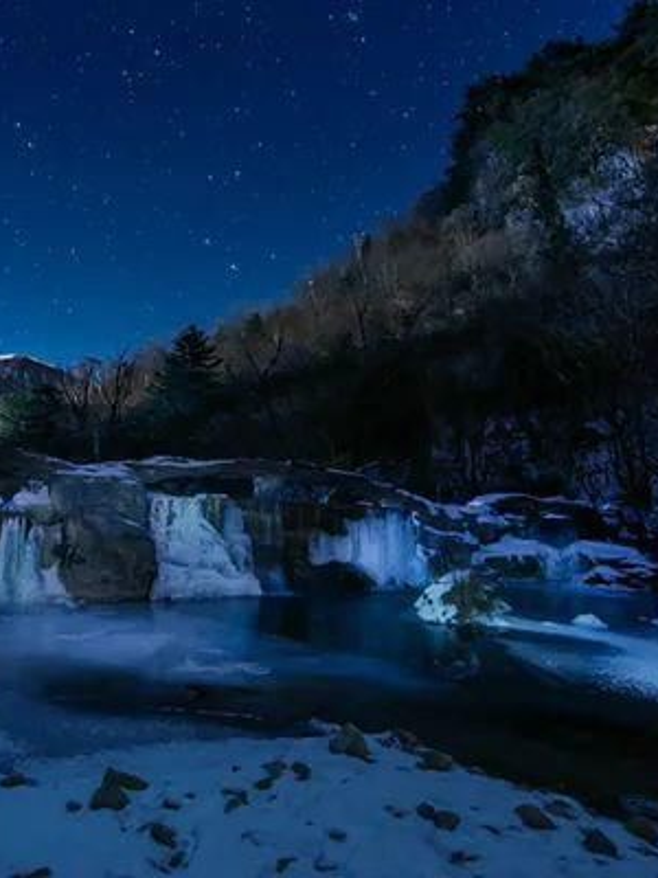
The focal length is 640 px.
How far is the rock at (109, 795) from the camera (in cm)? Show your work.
Opposite edges: (89, 800), (130, 800)
True size ≈ 24.9 cm
Apparent size = 130 - 89 = 41 px
Depth = focal length × true size / apparent size = 640 × 24.9 / 41 = 388.7 cm
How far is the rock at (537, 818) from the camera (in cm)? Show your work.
Opposite edges: (514, 809), (555, 828)
True size ≈ 27.5 cm
Apparent size = √((555 - 514)² + (828 - 809)²) = 45 px
Depth = focal length × true size / apparent size = 640 × 27.5 / 45 = 391.1 cm
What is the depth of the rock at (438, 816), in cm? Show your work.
Opposite edges: (415, 809), (459, 824)
True size ≈ 27.7 cm
Apparent size = √((459 - 415)² + (824 - 809)²) = 46 px
Depth = focal length × true size / apparent size = 640 × 27.7 / 46 = 385.4 cm
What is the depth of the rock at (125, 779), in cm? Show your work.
Opposite edges: (104, 773), (147, 787)
True size ≈ 30.6 cm
Apparent size = √((147 - 104)² + (787 - 773)²) = 45 px
Depth = focal length × true size / apparent size = 640 × 30.6 / 45 = 435.2 cm
